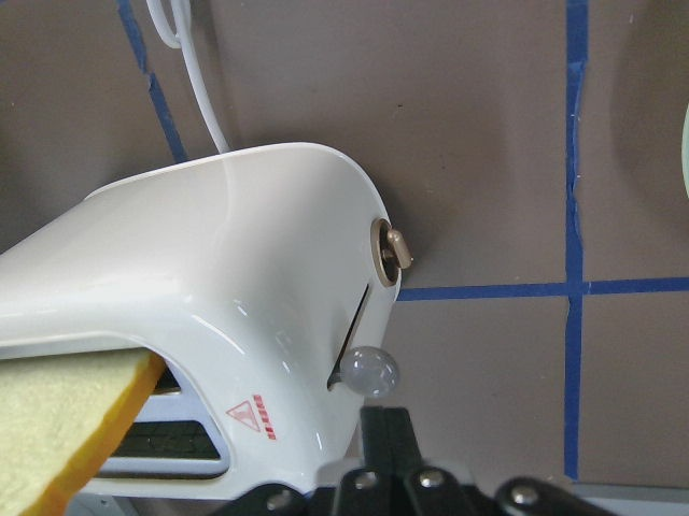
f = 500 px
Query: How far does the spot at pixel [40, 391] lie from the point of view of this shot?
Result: The picture puts the spot at pixel [40, 391] at a depth of 0.213m.
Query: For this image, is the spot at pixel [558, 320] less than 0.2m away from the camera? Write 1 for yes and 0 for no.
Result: 0
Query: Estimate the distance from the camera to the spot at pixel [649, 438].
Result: The range from the camera to the spot at pixel [649, 438] is 0.361m.
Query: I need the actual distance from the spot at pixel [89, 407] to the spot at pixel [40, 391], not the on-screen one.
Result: The spot at pixel [89, 407] and the spot at pixel [40, 391] sit about 0.034m from each other.
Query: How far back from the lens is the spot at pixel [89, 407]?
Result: The spot at pixel [89, 407] lies at roughly 0.197m from the camera.
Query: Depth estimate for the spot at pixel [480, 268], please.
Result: The spot at pixel [480, 268] lies at roughly 0.323m from the camera.
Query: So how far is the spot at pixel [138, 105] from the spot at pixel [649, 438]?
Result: From the spot at pixel [138, 105] to the spot at pixel [649, 438] it is 0.426m.
